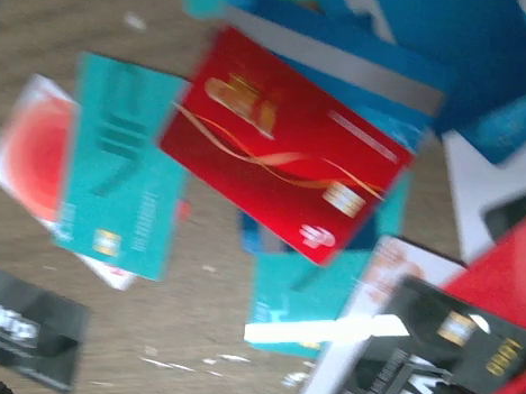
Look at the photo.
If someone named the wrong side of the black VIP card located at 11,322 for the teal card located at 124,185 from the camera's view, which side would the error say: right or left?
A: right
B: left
B: left
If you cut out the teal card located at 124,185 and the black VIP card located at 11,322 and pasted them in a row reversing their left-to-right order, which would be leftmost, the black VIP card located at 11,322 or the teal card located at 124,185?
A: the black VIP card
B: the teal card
B: the teal card
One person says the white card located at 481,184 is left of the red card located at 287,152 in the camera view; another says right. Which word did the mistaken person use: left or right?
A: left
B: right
A: left
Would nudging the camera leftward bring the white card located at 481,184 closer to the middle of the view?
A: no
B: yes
A: no
